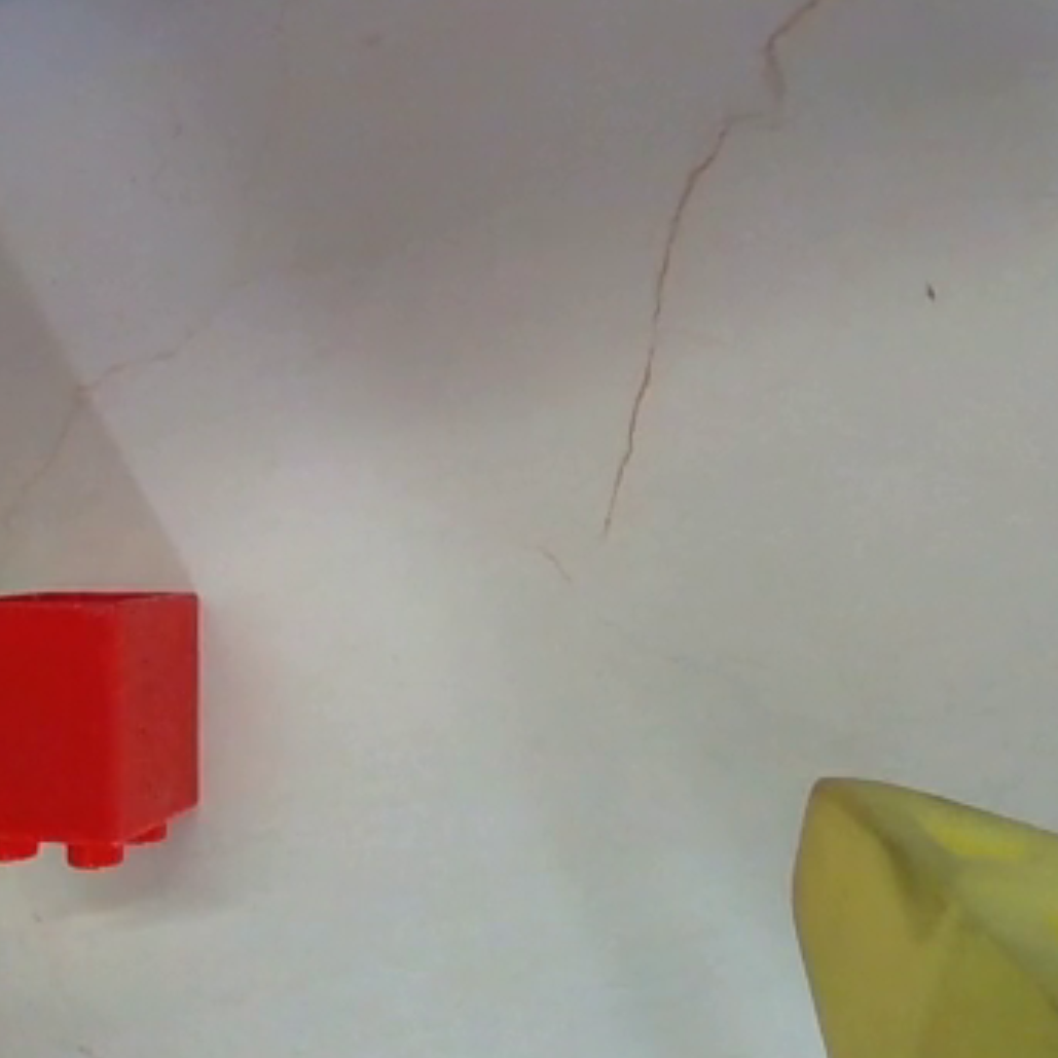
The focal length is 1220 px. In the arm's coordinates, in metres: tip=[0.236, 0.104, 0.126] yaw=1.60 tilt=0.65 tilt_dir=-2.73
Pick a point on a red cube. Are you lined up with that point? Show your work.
Red cube: pixel (81, 723)
Spot straight below the gripper: (575, 689)
Gap right in the picture: about -0.074 m
Gap up in the picture: about -0.005 m
Picture right, in the arm's axes = (cos(yaw), sin(yaw)) = (cos(1.60), sin(1.60)) = (-0.029, 1.000)
Picture up, in the arm's axes = (-sin(yaw), cos(yaw)) = (-1.000, -0.029)
Move = gap right * picture right + gap up * picture up = -0.074 * (-0.029, 1.000) + (-0.005) * (-1.000, -0.029) = (0.007, -0.074) m
Goal = tip + move = (0.236, 0.104) + (0.007, -0.074) = (0.243, 0.030) m
Length of the move = sqrt(0.007^2 + (-0.074)^2) = 0.074 m
Lined up (within 0.02 m)? 0.074 >= 0.02, so no
